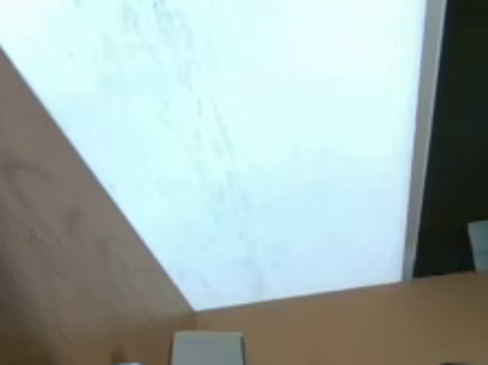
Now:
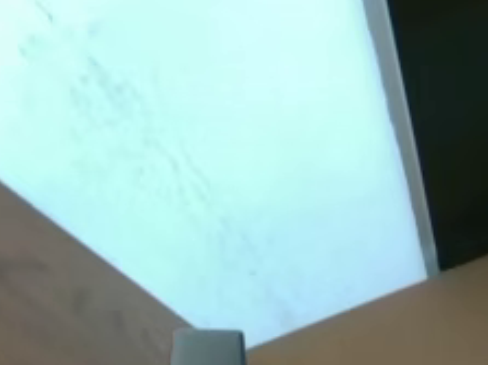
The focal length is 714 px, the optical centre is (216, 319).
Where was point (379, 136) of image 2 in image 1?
[401, 131]
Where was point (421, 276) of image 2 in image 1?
[395, 277]
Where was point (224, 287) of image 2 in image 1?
[209, 242]
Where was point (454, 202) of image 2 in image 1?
[447, 213]
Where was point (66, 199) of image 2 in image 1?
[84, 114]
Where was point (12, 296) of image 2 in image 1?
[14, 196]
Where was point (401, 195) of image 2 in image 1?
[402, 194]
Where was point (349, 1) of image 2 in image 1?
out of view
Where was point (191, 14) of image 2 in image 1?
out of view
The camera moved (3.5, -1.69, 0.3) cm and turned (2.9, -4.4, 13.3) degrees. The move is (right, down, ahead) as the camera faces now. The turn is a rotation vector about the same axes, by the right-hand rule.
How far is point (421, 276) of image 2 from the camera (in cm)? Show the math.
Match in image 1: (395, 277)
Lens distortion: small
Without the rotation = (395, 277) rotated by (-2.9, 4.4, -13.3) degrees = (443, 265)
Disparity in x = 443 - 421 = 22 px
Pixels from centre = 443 - 216 = 227 px
Depth = (focal length * move right - pixels from centre * move ahead) / disparity = (714 * 3.5 - 227 * 0.3) / 22 = (2499 - 68.1) / 22 = 2430.9 / 22 = 110.5 cm
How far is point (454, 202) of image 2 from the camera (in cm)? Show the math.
Match in image 1: (447, 213)
Lens distortion: small
Without the rotation = (447, 213) rotated by (-2.9, 4.4, -13.3) degrees = (479, 190)
Disparity in x = 479 - 454 = 25 px
Pixels from centre = 479 - 216 = 263 px
Depth = (focal length * move right - pixels from centre * move ahead) / disparity = (714 * 3.5 - 263 * 0.3) / 25 = (2499 - 78.9) / 25 = 2420.1 / 25 = 96.8 cm
